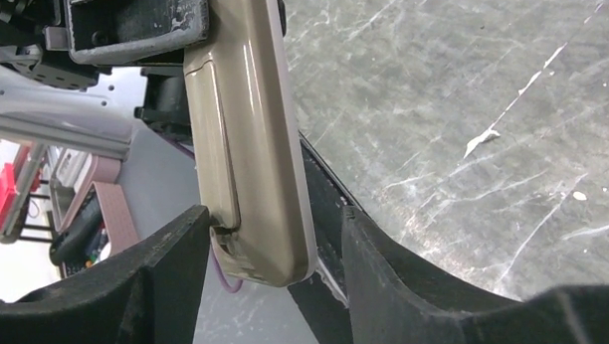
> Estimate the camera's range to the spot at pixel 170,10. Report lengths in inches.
5.5 in
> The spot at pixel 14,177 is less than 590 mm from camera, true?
no
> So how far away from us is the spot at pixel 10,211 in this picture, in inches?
50.9 in
